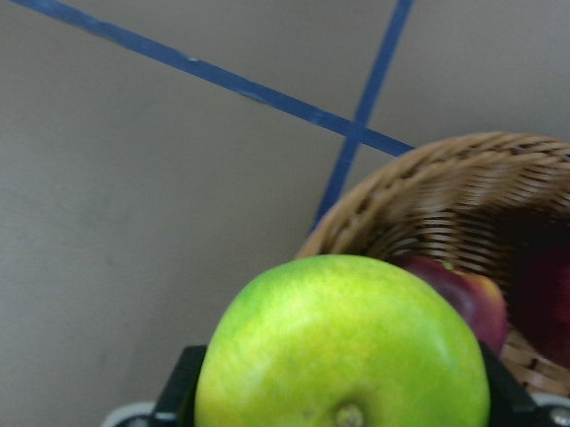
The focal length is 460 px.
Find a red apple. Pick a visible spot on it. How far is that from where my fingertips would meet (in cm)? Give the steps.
Where the fingertips would meet: at (331, 358), depth ≈ 16.0 cm
Red apple: at (559, 294), depth ≈ 23.7 cm
Forward = object depth - fingertip depth = 23.7 - 16.0 = 7.7 cm
Right of the fingertips ≈ 12.4 cm
Down from the fingertips ≈ -0.5 cm
Distance = √(forward² + right² + down²) = √(7.7² + 12.4² + (-0.5)²) = 14.6 cm
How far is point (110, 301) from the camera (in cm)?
26.9
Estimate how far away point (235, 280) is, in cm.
27.8
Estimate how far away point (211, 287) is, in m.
0.276
